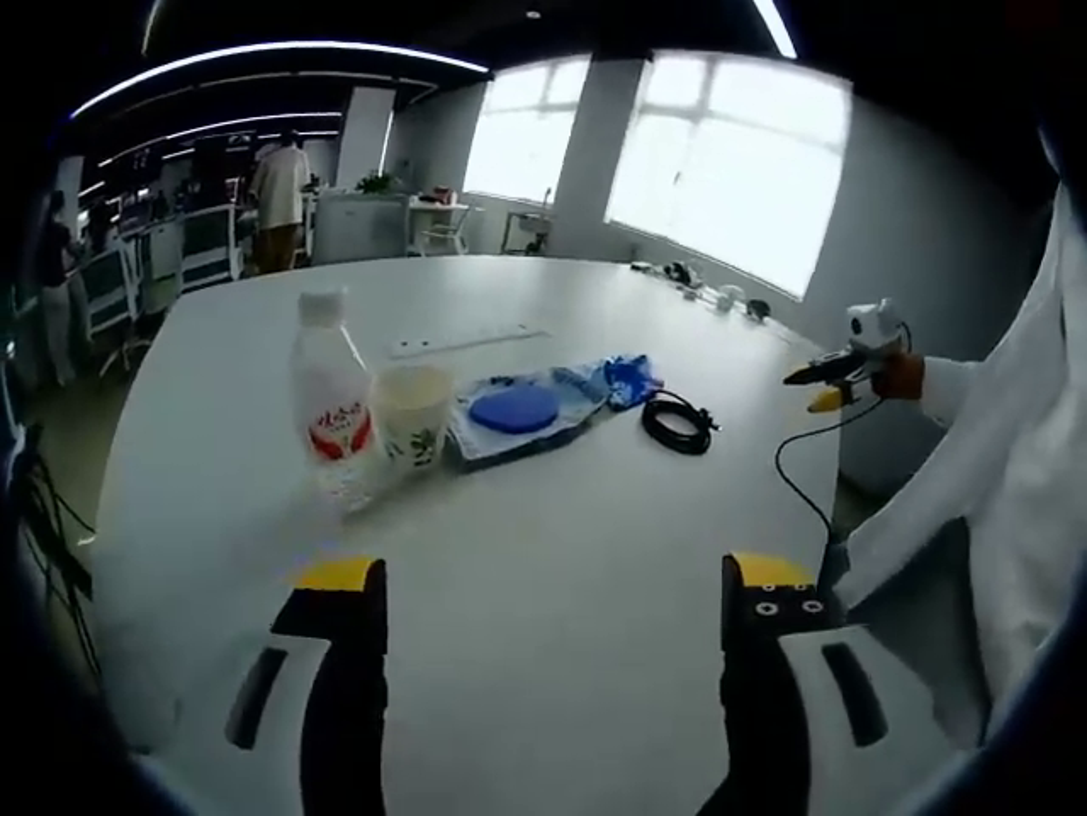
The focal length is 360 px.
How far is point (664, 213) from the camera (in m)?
2.412
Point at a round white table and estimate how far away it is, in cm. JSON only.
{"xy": [561, 561], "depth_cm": 26.4}
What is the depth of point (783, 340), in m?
1.244
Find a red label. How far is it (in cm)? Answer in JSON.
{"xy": [326, 439], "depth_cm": 20.1}
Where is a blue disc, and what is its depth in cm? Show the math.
Position in the image: (515, 410)
Endpoints: (469, 409), (557, 409)
Size in the image = 557 - 469 = 88 px
Actual size ≈ 10.2 cm
Depth = focal length × actual size / size in the image = 360 × 10.2 / 88 = 41.7 cm
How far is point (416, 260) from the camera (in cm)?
94.1
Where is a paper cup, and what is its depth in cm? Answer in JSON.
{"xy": [413, 419], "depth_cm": 26.0}
